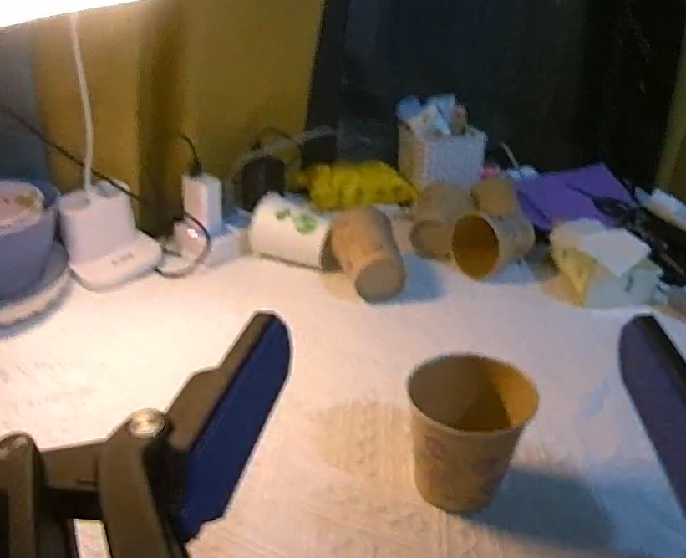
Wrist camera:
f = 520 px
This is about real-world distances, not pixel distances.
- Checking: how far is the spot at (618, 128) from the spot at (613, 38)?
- roughly 22.5 centimetres
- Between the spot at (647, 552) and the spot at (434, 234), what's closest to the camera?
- the spot at (647, 552)
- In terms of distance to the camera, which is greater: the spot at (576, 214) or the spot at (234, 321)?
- the spot at (576, 214)
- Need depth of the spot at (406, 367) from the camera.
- roughly 41.7 centimetres
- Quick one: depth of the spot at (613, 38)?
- roughly 99.4 centimetres
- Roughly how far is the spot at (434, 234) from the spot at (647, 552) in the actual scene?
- roughly 41.0 centimetres
